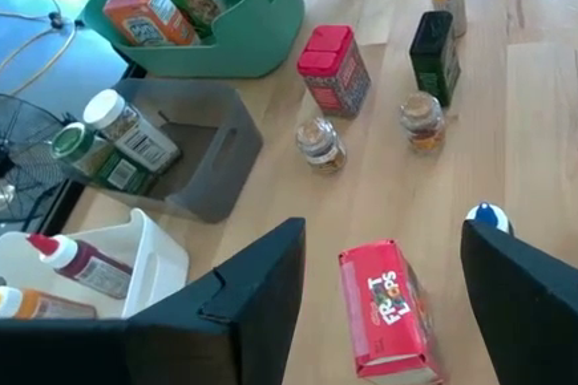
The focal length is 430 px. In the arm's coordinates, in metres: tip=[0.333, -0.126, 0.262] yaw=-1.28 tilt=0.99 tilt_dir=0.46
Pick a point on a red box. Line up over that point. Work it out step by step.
Red box: at (387, 316)
Going straight down, the gripper lands at: (442, 372)
Error right in the image ≈ -0.024 m
Error up in the image ≈ 0.022 m
Image right, in the arm's axes = (cos(yaw), sin(yaw)) = (cos(-1.28), sin(-1.28)) = (0.287, -0.958)
Image up, in the arm's axes = (-sin(yaw), cos(yaw)) = (0.958, 0.287)
Move = error right × image right + error up × image up = -0.024 × (0.287, -0.958) + 0.022 × (0.958, 0.287) = (0.014, 0.029) m
Target = tip + move = (0.333, -0.126) + (0.014, 0.029) = (0.347, -0.097) m
Length of the move = √(0.014² + 0.029²) = 0.032 m
Lined up before moving (within 0.02 m)? 0.032 ≥ 0.02, so no
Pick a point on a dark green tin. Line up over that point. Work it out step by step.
Dark green tin: at (436, 56)
Going straight down, the gripper lands at: (442, 372)
Error right in the image ≈ 0.030 m
Error up in the image ≈ 0.262 m
Image right, in the arm's axes = (cos(yaw), sin(yaw)) = (cos(-1.28), sin(-1.28)) = (0.287, -0.958)
Image up, in the arm's axes = (-sin(yaw), cos(yaw)) = (0.958, 0.287)
Move = error right × image right + error up × image up = 0.030 × (0.287, -0.958) + 0.262 × (0.958, 0.287) = (0.260, 0.046) m
Target = tip + move = (0.333, -0.126) + (0.260, 0.046) = (0.593, -0.080) m
Length of the move = √(0.260² + 0.046²) = 0.264 m
Lined up before moving (within 0.02 m)? 0.264 ≥ 0.02, so no
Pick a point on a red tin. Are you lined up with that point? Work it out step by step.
Red tin: at (332, 69)
Going straight down, the gripper lands at: (442, 372)
Error right in the image ≈ -0.070 m
Error up in the image ≈ 0.277 m
Image right, in the arm's axes = (cos(yaw), sin(yaw)) = (cos(-1.28), sin(-1.28)) = (0.287, -0.958)
Image up, in the arm's axes = (-sin(yaw), cos(yaw)) = (0.958, 0.287)
Move = error right × image right + error up × image up = -0.070 × (0.287, -0.958) + 0.277 × (0.958, 0.287) = (0.245, 0.147) m
Target = tip + move = (0.333, -0.126) + (0.245, 0.147) = (0.578, 0.021) m
Length of the move = √(0.245² + 0.147²) = 0.286 m
Lined up (within 0.02 m)? 0.286 ≥ 0.02, so no
